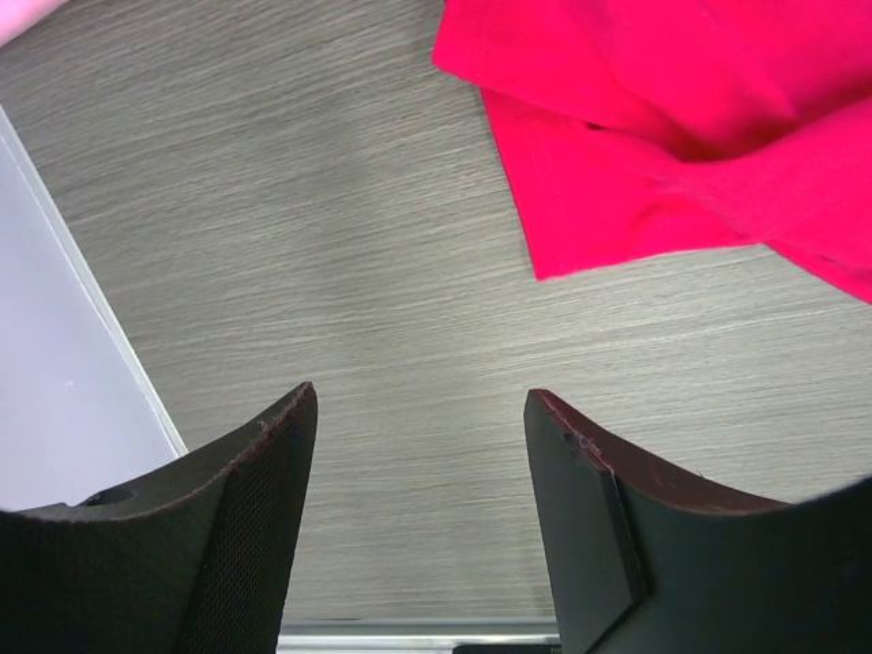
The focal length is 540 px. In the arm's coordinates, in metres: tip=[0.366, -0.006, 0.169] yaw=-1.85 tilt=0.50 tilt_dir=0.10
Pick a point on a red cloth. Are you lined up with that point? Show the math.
Red cloth: at (671, 126)
Spot straight below the gripper: (485, 250)
Error right in the picture ≈ 0.081 m
Error up in the picture ≈ 0.066 m
Picture right, in the arm's axes = (cos(yaw), sin(yaw)) = (cos(-1.85), sin(-1.85)) = (-0.276, -0.961)
Picture up, in the arm's axes = (-sin(yaw), cos(yaw)) = (0.961, -0.276)
Move = error right × picture right + error up × picture up = 0.081 × (-0.276, -0.961) + 0.066 × (0.961, -0.276) = (0.041, -0.096) m
New position = tip + move = (0.366, -0.006) + (0.041, -0.096) = (0.407, -0.102) m
Distance to move = √(0.041² + (-0.096)²) = 0.104 m
Lined up (within 0.02 m)? 0.104 ≥ 0.02, so no
